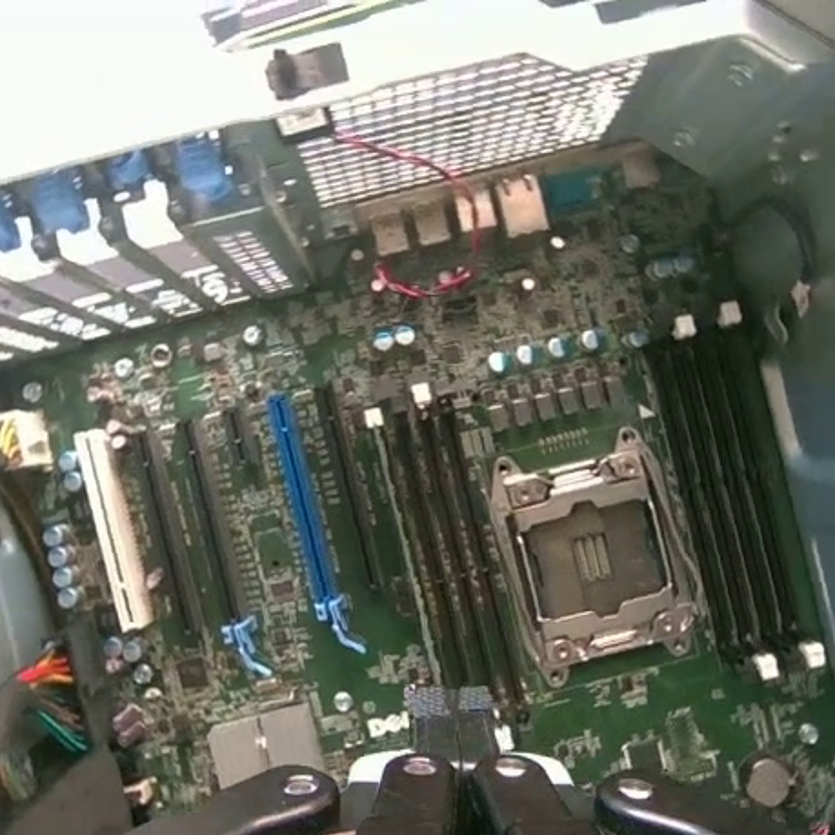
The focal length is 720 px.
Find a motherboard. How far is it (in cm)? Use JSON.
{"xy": [288, 726], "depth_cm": 30.8}
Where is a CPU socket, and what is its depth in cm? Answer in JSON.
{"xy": [590, 553], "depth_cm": 31.3}
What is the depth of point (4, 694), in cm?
25.7
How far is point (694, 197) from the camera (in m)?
0.316
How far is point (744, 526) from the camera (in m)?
0.310
